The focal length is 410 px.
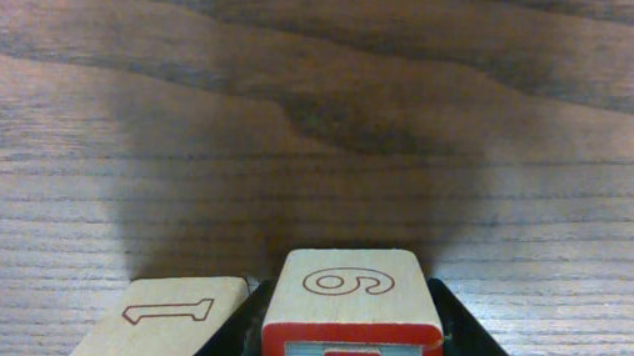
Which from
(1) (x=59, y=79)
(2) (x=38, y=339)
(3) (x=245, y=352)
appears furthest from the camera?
(2) (x=38, y=339)

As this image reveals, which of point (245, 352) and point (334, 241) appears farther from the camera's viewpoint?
point (334, 241)

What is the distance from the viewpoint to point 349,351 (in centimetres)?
7.0

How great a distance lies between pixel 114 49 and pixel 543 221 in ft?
0.339

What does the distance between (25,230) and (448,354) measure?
0.325ft

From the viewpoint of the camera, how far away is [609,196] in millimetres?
90

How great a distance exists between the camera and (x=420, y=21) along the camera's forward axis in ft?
0.264

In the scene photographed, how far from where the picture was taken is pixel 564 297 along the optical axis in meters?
0.100

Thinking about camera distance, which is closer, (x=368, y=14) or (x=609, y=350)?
(x=368, y=14)

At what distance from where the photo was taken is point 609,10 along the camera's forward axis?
7.7 centimetres

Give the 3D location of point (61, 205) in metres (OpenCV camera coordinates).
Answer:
(-0.059, 0.006, 0.099)

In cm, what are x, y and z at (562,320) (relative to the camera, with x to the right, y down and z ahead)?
(6.4, 3.7, 10.2)

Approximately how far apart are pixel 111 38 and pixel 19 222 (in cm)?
5.1

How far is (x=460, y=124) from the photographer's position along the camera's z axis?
0.087 m

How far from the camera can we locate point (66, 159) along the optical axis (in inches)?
3.74

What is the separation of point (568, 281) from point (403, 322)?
0.187ft

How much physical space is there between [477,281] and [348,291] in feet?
0.132

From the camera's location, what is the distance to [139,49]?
8.6cm

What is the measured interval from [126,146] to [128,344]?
41 mm

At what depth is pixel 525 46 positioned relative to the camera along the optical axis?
8.1 centimetres

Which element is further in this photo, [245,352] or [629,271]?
[629,271]

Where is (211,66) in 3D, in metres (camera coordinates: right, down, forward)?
(-0.022, -0.023, 0.086)

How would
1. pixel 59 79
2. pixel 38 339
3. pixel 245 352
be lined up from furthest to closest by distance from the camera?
pixel 38 339
pixel 59 79
pixel 245 352
